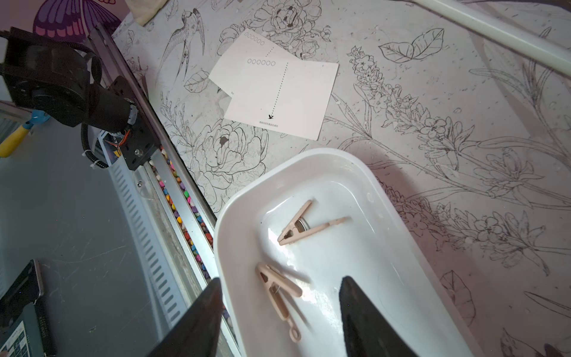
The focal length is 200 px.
approach-axis distance from the jaw tips to the pink clothespin at (x=290, y=236): 122 millimeters
the pink clothespin at (x=290, y=236) lateral offset from jaws: right: 10 millimeters
